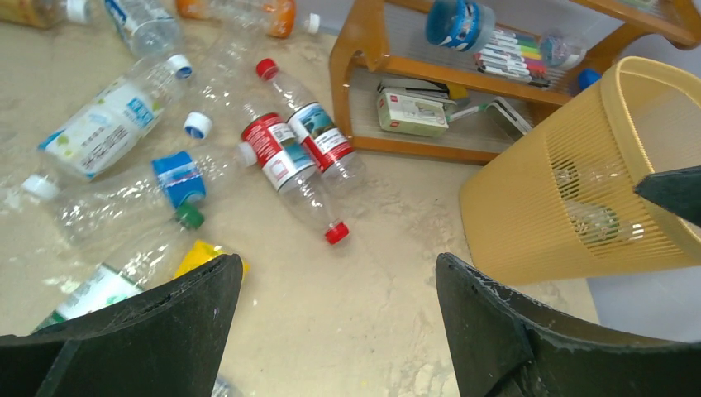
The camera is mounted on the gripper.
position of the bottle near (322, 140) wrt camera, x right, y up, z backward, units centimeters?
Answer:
(-4.5, 8.6, -49.3)
